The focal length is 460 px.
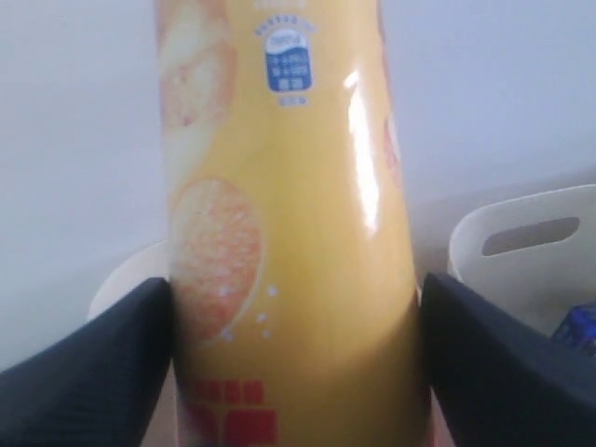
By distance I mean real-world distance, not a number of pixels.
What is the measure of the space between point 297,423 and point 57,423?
0.043m

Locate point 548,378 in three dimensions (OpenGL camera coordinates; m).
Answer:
(0.035, -0.025, -0.065)

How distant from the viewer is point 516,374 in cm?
7.3

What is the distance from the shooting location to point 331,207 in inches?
3.75

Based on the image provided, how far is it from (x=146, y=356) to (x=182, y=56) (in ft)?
0.222

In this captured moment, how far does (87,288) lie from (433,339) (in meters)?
0.261

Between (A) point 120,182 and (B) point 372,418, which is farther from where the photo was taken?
(A) point 120,182

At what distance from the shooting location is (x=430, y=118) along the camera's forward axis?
10.43 inches

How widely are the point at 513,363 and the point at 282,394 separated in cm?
4.2

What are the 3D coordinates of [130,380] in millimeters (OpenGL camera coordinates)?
(-34, -37, -95)

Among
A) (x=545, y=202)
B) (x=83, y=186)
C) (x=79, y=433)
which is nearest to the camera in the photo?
(x=79, y=433)

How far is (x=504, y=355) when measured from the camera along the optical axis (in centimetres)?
7.7

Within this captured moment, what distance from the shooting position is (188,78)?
102 mm

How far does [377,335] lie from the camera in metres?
0.096

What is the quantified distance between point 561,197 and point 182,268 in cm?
28.2

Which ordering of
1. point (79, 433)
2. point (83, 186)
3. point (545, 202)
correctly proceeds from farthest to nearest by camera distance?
point (545, 202)
point (83, 186)
point (79, 433)

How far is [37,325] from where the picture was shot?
319 millimetres

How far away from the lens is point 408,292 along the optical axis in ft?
0.346

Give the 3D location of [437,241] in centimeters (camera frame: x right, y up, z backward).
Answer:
(10.7, -2.9, -34.9)

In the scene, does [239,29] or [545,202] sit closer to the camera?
[239,29]

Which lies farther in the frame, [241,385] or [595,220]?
[595,220]

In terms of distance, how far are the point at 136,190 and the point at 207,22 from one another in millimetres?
177

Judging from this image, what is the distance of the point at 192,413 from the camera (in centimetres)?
9.8
